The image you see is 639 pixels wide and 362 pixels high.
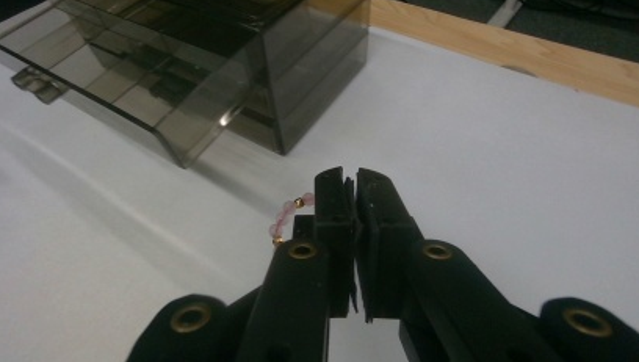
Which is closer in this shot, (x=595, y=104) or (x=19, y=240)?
(x=19, y=240)

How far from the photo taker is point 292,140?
261 mm

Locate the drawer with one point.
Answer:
(102, 66)

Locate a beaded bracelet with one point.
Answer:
(287, 217)

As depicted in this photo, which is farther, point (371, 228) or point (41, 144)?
point (41, 144)

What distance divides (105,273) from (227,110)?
13.4 cm

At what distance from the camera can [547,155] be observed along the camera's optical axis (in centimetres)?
25.1

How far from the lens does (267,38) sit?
0.185m

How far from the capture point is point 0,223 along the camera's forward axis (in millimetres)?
243

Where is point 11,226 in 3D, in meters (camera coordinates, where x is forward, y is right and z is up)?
(0.241, -0.221, -0.033)

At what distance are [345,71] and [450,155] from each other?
111 millimetres

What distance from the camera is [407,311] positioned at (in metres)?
0.075

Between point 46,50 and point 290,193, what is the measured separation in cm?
23.7

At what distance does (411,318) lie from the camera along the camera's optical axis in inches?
2.91

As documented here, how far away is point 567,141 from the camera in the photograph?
258mm

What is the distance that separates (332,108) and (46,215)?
23.3 centimetres

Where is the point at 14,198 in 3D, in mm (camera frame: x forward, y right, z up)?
(255, -232, -13)

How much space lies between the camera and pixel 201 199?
24.6 centimetres

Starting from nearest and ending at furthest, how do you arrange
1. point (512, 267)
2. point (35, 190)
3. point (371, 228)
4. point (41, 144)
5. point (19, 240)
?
point (371, 228) → point (512, 267) → point (19, 240) → point (35, 190) → point (41, 144)
